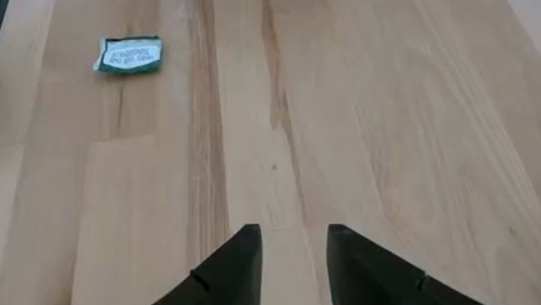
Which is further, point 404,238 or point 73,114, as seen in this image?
point 73,114

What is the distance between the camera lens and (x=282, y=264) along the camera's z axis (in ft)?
0.77

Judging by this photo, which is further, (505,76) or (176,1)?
(176,1)

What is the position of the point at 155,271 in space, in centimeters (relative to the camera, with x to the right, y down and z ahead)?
(-6.8, 7.1, 23.3)

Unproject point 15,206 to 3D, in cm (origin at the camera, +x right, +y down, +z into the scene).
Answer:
(-16.8, 3.6, 25.4)

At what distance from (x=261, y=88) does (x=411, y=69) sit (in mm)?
112

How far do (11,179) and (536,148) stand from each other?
352 mm

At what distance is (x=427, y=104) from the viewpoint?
0.29 m

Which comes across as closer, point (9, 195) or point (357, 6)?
point (9, 195)

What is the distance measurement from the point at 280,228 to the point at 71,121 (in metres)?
0.17

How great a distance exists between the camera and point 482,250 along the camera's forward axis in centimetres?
24.0

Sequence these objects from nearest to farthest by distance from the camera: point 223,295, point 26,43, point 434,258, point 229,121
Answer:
point 223,295 < point 434,258 < point 229,121 < point 26,43

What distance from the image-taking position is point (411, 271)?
76 millimetres

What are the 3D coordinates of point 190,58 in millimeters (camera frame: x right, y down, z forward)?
(-63, -73, 316)

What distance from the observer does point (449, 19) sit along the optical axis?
0.33m

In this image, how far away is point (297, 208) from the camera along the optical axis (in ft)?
0.83

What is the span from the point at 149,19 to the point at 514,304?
32.9 cm

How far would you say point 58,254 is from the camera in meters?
0.24

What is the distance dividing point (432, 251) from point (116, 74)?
25.5cm

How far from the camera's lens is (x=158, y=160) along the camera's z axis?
0.27 m

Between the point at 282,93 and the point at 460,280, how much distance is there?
0.17 metres

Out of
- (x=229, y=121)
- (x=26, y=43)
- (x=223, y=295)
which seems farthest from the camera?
(x=26, y=43)

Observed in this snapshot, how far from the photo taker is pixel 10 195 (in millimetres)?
258
